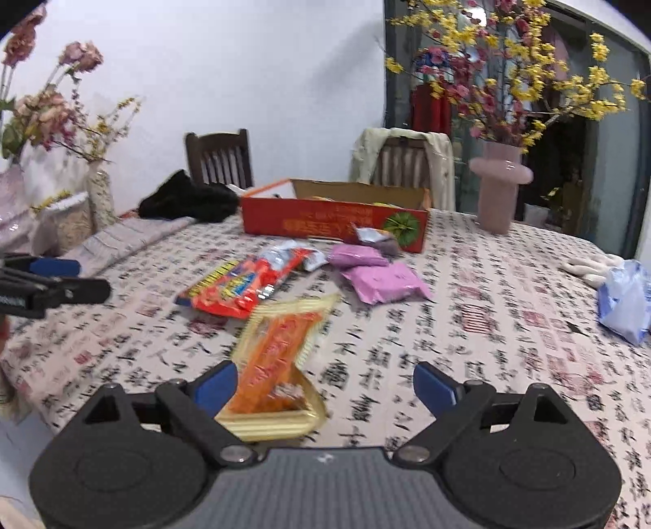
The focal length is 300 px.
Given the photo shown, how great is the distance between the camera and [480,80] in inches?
18.22

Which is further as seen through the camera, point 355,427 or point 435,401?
point 355,427

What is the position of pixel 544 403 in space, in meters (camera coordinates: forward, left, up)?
(0.071, -0.067, -0.034)

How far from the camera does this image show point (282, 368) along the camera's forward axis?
0.681ft

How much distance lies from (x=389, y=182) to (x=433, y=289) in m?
1.215

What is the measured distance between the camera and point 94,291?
0.172m

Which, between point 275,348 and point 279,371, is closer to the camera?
point 279,371

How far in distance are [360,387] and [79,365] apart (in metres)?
0.273

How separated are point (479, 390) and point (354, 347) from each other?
0.184 m

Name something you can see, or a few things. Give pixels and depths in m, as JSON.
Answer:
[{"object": "orange-and-gold packet", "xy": [280, 366], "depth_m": 0.213}]

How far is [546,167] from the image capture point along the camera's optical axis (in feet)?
8.937

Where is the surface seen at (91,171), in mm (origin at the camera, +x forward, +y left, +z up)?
(525, 573, 297)

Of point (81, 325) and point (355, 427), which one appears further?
point (81, 325)

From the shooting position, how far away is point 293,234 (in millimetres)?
511

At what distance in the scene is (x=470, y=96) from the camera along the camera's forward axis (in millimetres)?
471

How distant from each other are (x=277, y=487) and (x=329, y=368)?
0.647 ft

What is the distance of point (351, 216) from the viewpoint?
46.2 centimetres

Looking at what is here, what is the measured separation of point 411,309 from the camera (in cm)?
31.9
